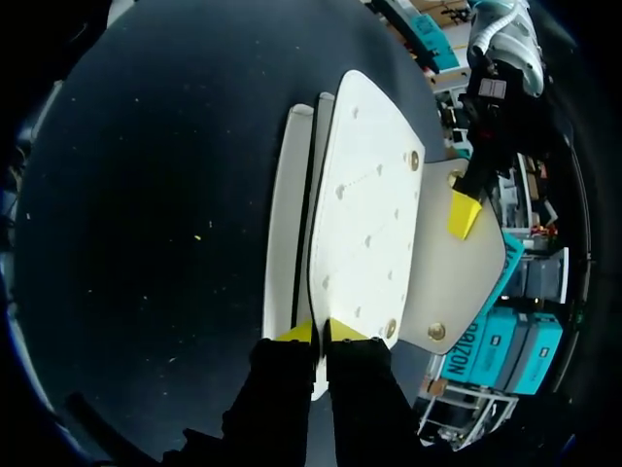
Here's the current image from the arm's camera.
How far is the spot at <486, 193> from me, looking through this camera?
It's 13.1 centimetres away.
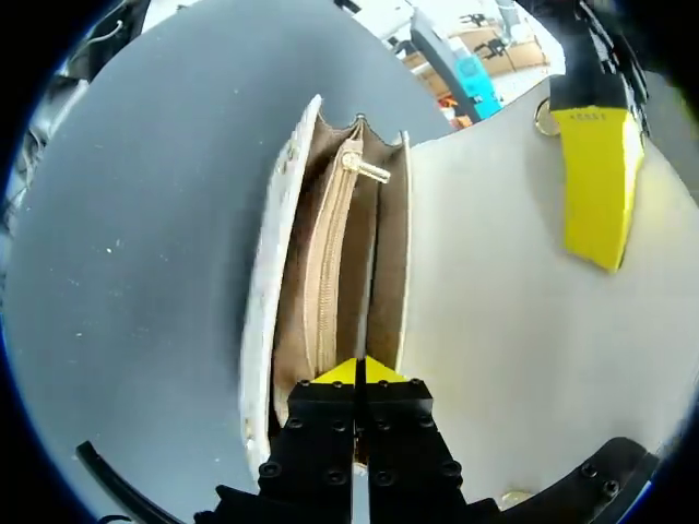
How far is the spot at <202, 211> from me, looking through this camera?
It's 15.6 centimetres away.
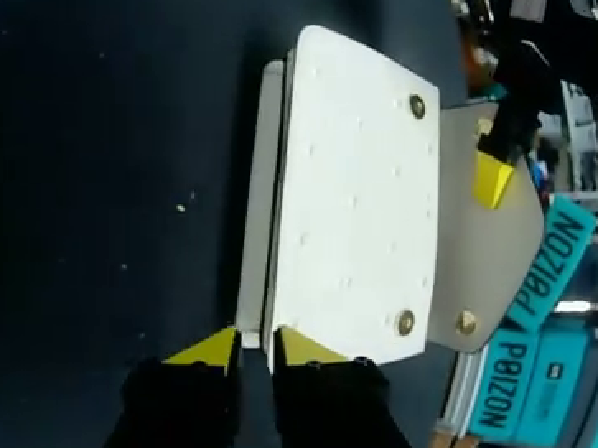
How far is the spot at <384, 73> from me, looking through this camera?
It's 20.9 centimetres away.
